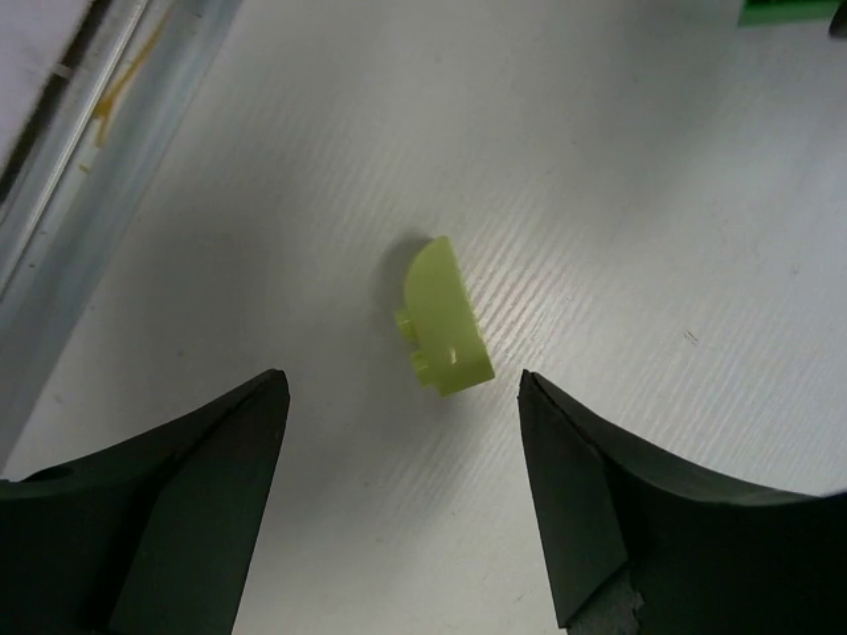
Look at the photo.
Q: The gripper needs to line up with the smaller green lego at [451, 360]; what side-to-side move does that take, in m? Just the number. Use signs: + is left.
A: -0.015
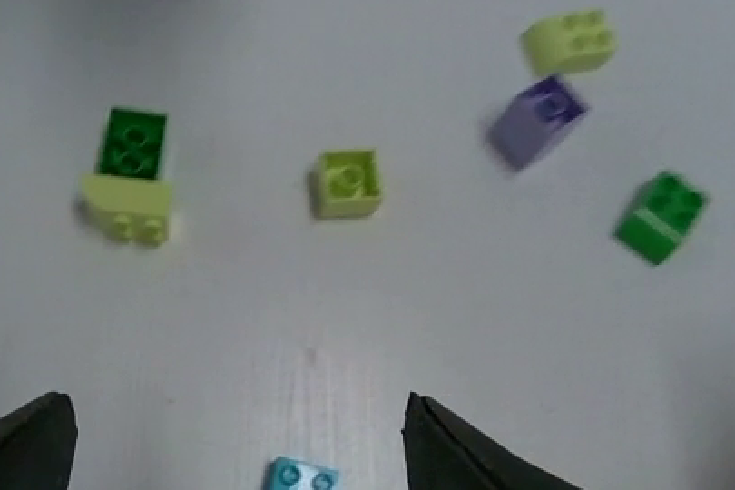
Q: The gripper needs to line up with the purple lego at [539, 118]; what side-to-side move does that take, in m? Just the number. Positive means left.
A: -0.157
